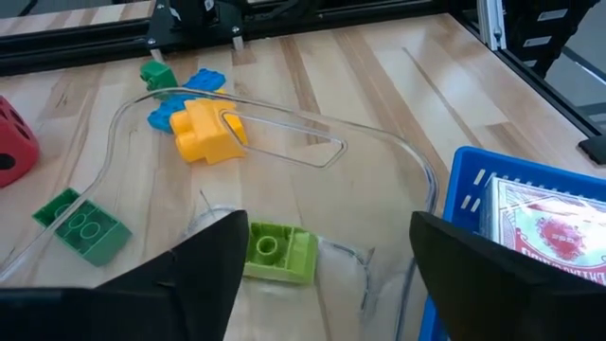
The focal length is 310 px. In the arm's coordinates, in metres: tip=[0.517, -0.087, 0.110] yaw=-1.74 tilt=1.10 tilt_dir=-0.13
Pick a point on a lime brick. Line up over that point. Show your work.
Lime brick: at (280, 253)
Spot straight below the gripper: (336, 326)
Error right in the picture ≈ -0.033 m
Error up in the picture ≈ 0.037 m
Picture right, in the arm's axes = (cos(yaw), sin(yaw)) = (cos(-1.74), sin(-1.74)) = (-0.168, -0.986)
Picture up, in the arm's axes = (-sin(yaw), cos(yaw)) = (0.986, -0.168)
Move = error right × picture right + error up × picture up = -0.033 × (-0.168, -0.986) + 0.037 × (0.986, -0.168) = (0.042, 0.026) m
Target = tip + move = (0.517, -0.087) + (0.042, 0.026) = (0.559, -0.061) m
Length of the move = √(0.042² + 0.026²) = 0.049 m
Lined up to begin with (within 0.02 m)? 0.049 ≥ 0.02, so no
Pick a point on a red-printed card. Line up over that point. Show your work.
Red-printed card: at (543, 223)
Spot straight below the gripper: (336, 326)
Error right in the picture ≈ 0.115 m
Error up in the picture ≈ 0.032 m
Picture right, in the arm's axes = (cos(yaw), sin(yaw)) = (cos(-1.74), sin(-1.74)) = (-0.168, -0.986)
Picture up, in the arm's axes = (-sin(yaw), cos(yaw)) = (0.986, -0.168)
Move = error right × picture right + error up × picture up = 0.115 × (-0.168, -0.986) + 0.032 × (0.986, -0.168) = (0.012, -0.119) m
Target = tip + move = (0.517, -0.087) + (0.012, -0.119) = (0.529, -0.206) m
Length of the move = √(0.012² + (-0.119)²) = 0.120 m
Lined up to begin with (within 0.02 m)? 0.120 ≥ 0.02, so no
